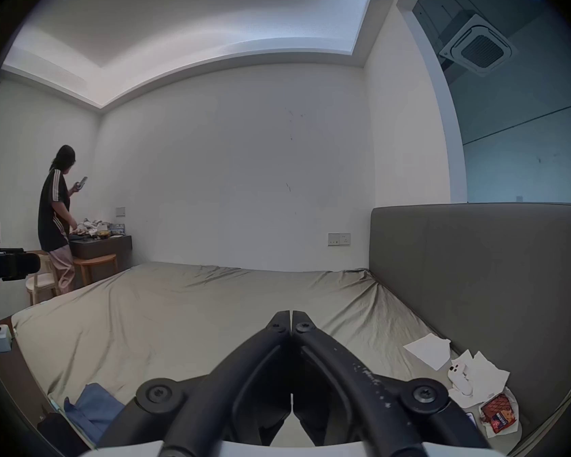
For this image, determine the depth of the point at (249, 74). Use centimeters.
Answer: ~137.7 cm
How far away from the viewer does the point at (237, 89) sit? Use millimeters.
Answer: ~1395 mm
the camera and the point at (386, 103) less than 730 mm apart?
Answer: no
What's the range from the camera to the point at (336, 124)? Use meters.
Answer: ~1.366 m
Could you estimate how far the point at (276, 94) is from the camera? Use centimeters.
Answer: ~138.0 cm
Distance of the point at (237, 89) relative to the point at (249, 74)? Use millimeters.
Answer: ~196 mm
